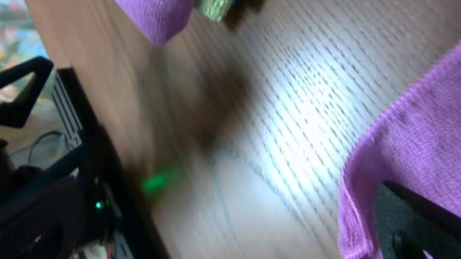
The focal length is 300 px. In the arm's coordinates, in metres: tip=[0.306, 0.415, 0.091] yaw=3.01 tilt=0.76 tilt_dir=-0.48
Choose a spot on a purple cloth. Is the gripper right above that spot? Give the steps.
Purple cloth: pixel (441, 146)
Going straight down, the gripper lands at: (346, 127)
Offset right in the image ≈ 0.046 m
Offset up in the image ≈ 0.004 m
Image right, in the arm's axes = (cos(yaw), sin(yaw)) = (cos(3.01), sin(3.01)) = (-0.991, 0.131)
Image up, in the arm's axes = (-sin(yaw), cos(yaw)) = (-0.131, -0.991)
Move = offset right × image right + offset up × image up = 0.046 × (-0.991, 0.131) + 0.004 × (-0.131, -0.991) = (-0.046, 0.002) m
New position = tip + move = (0.306, 0.415) + (-0.046, 0.002) = (0.260, 0.417) m
Length of the move = √((-0.046)² + 0.002²) = 0.046 m
Lined up (within 0.02 m)? 0.046 ≥ 0.02, so no
